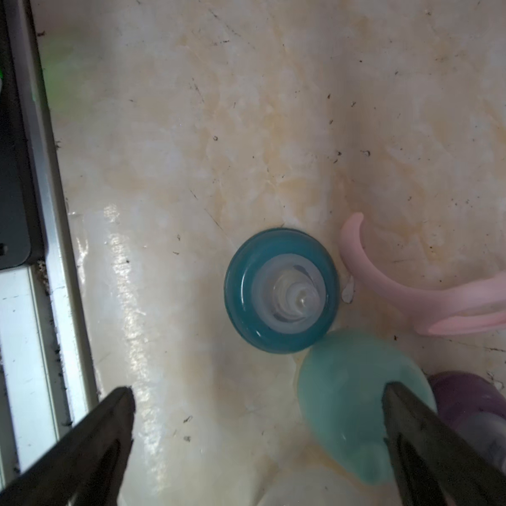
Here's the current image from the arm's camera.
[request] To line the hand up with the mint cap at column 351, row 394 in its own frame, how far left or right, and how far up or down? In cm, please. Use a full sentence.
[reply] To center the mint cap at column 351, row 394 on the tool axis, the gripper moves 4.4 cm to the right and 2.9 cm down.
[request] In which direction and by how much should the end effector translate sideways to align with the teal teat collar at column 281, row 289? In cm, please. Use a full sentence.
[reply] Compared with the fingertips, the teal teat collar at column 281, row 289 sits off to the side by 1.2 cm to the right.
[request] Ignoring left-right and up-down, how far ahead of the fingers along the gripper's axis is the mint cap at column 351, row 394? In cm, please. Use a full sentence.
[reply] The axial distance from the jaws to the mint cap at column 351, row 394 is 2.8 cm.
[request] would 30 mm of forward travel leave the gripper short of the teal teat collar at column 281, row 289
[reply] yep
